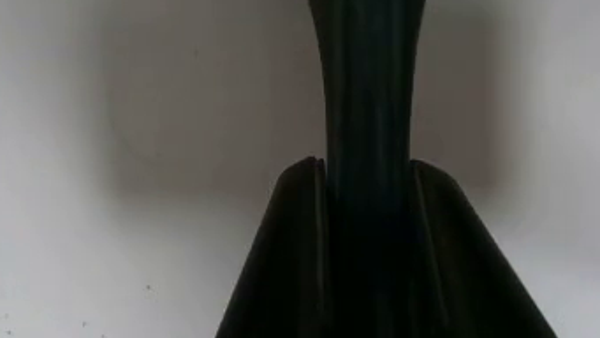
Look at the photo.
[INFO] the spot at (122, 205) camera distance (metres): 0.156
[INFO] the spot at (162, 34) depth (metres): 0.146
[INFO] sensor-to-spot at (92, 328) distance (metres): 0.162
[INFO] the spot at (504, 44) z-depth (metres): 0.144
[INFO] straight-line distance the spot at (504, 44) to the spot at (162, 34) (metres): 0.085
